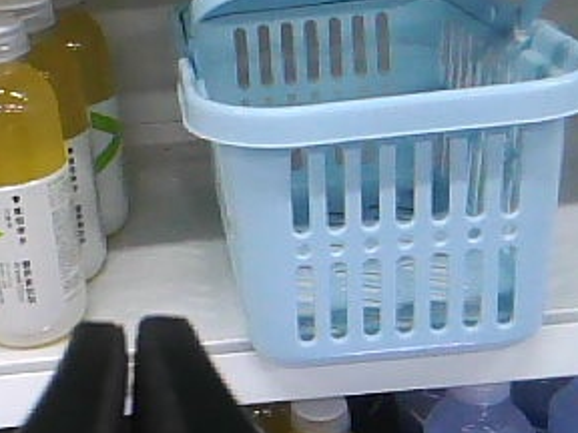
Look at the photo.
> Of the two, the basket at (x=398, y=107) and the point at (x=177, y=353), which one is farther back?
the basket at (x=398, y=107)
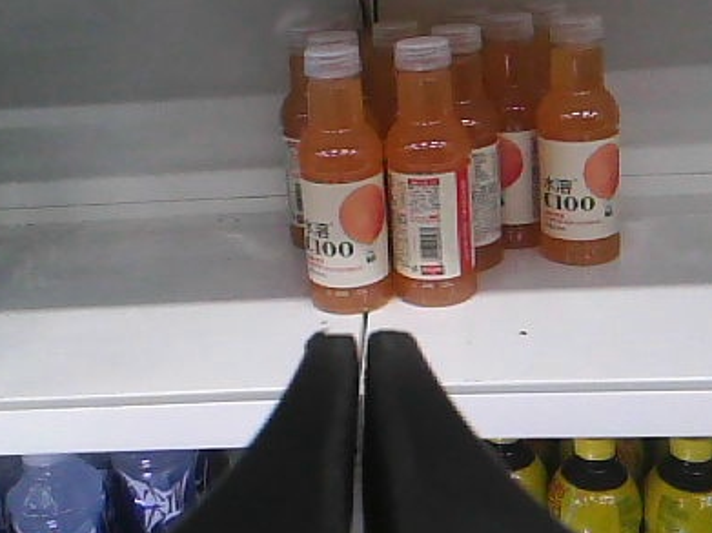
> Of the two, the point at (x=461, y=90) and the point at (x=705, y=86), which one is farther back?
the point at (x=705, y=86)
